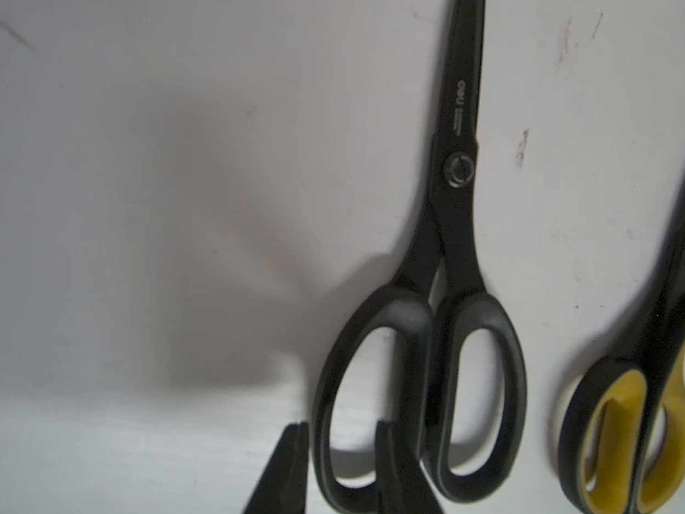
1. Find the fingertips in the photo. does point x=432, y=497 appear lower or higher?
In the photo, point x=432, y=497 appears lower than the fingertips.
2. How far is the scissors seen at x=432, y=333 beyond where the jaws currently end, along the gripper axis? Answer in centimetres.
The fingertips would draw even with the scissors seen at x=432, y=333 after a forward move of 2.6 centimetres.
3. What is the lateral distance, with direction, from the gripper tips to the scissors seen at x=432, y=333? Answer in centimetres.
The horizontal offset in the image from the tool tip to the scissors seen at x=432, y=333 is 2.7 centimetres to the right.
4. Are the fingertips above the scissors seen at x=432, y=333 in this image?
No.
